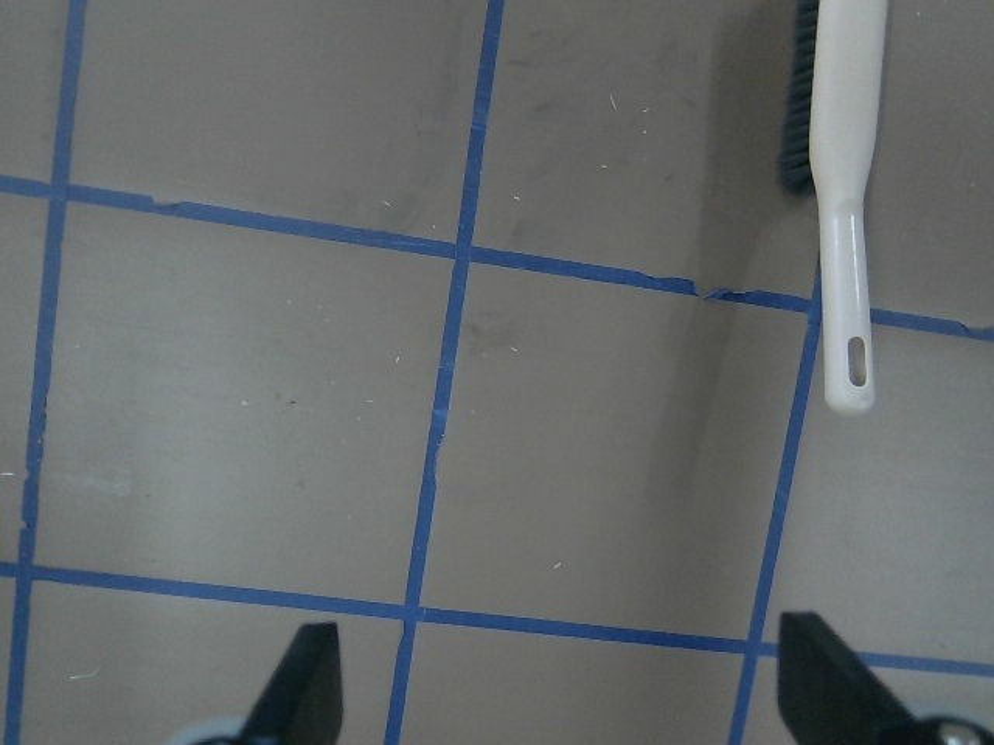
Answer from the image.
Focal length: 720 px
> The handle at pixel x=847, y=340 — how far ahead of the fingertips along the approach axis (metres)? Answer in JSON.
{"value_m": 0.242}
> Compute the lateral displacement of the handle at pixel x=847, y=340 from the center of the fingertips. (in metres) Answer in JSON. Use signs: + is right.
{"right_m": 0.176}
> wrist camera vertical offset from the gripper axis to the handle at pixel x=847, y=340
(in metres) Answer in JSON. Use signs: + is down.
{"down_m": -0.052}
